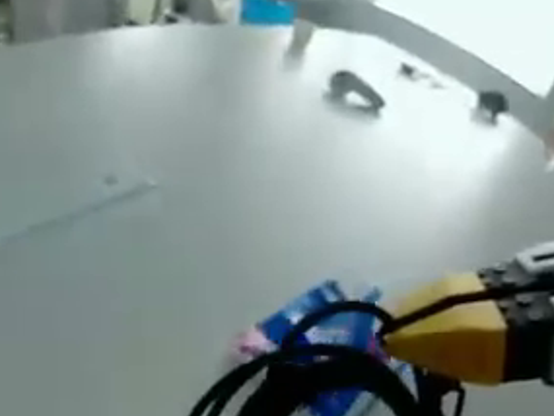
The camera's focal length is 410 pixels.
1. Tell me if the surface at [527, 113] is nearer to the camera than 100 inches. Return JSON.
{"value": true}
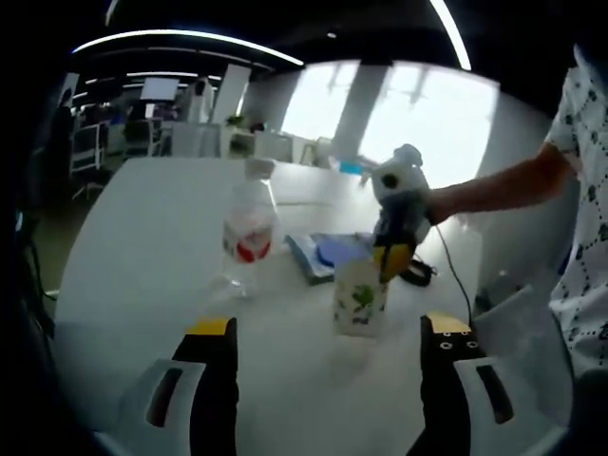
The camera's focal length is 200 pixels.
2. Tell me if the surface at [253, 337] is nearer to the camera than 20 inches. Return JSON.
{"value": true}
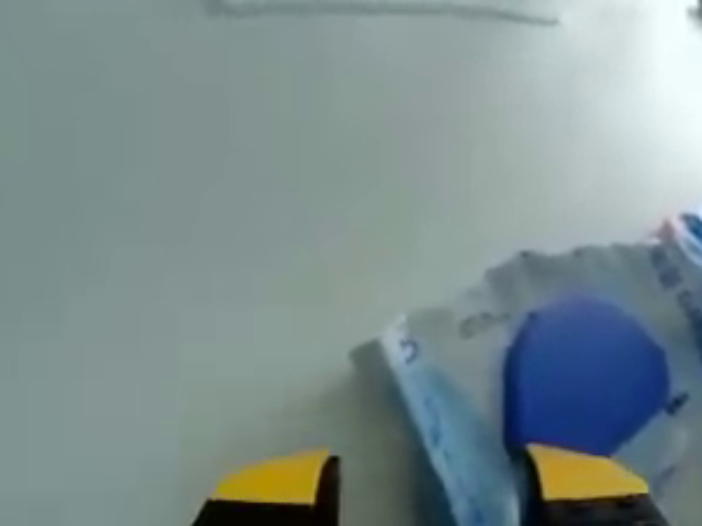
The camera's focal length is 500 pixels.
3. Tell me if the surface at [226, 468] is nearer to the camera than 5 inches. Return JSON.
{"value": false}
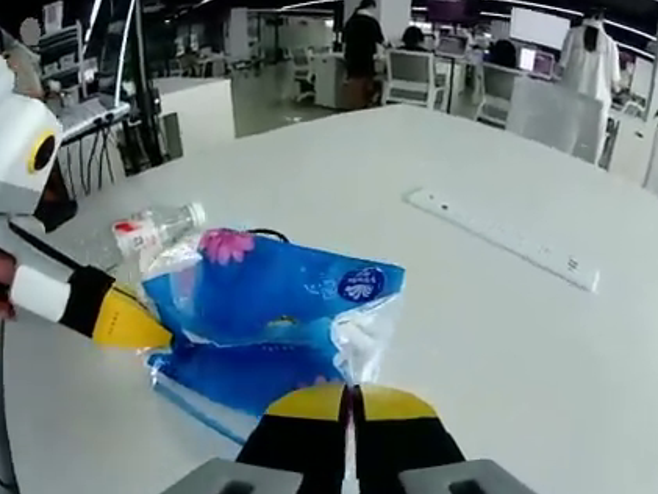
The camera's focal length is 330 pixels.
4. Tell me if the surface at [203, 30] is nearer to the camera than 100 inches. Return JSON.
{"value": false}
